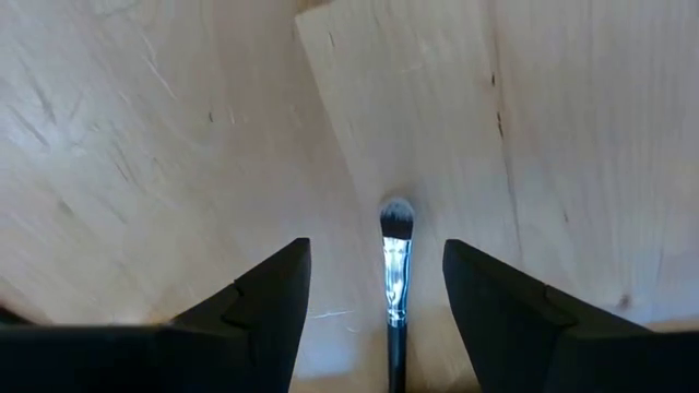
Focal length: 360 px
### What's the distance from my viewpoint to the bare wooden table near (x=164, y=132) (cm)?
10.4 centimeters

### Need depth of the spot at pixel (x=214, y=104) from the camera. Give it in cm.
10.0 centimeters

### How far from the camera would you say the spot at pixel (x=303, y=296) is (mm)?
93 millimeters

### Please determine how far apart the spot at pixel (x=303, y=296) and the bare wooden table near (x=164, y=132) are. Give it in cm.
6.3 centimeters

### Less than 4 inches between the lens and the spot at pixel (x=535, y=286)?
yes

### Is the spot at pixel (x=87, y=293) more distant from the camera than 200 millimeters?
no

